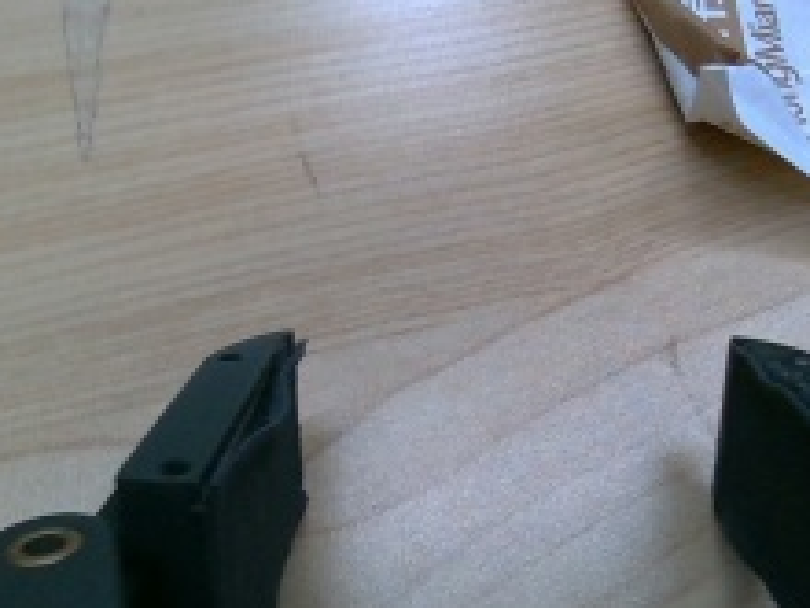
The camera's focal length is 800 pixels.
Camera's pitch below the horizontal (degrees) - 58 deg
